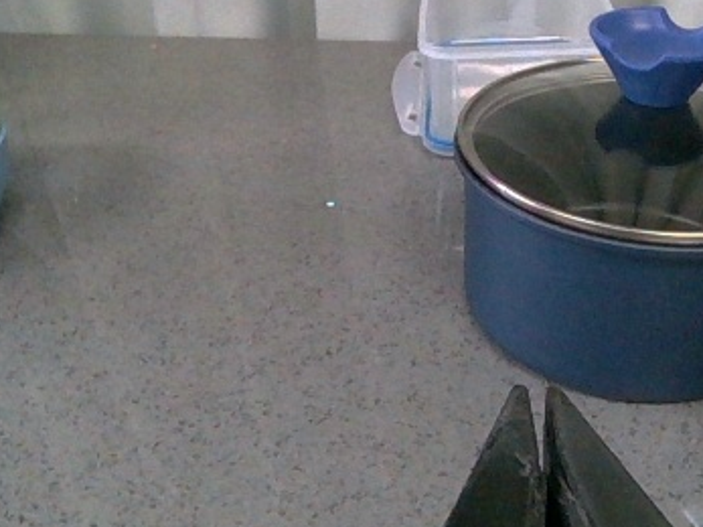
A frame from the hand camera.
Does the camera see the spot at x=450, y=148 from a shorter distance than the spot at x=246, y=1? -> yes
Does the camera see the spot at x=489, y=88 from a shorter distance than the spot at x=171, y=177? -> yes
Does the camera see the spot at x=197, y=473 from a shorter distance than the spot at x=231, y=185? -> yes
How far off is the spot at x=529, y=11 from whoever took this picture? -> about 695mm
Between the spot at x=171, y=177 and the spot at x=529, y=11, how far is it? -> about 360mm
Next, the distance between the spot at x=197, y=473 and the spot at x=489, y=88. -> about 220mm
